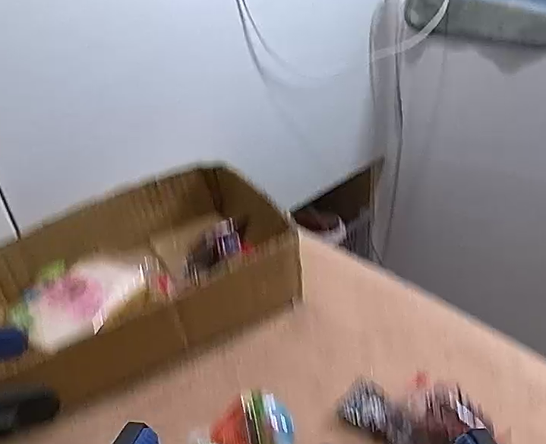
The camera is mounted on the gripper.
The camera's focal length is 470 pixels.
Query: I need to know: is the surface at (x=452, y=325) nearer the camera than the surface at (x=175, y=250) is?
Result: Yes.
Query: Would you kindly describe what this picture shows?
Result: A blurry view shows a tan tabletop with an open cardboard box holding some items, a few colourful packets in front of it, and a pale wall with hanging cables behind.
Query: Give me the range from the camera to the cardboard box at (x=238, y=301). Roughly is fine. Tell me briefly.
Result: About 34 centimeters from the camera.
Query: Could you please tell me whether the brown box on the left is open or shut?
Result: The brown box is open at the top.
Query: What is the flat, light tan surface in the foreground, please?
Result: A tabletop
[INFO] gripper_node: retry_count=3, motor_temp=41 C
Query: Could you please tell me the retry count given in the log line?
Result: The retry count is 3.
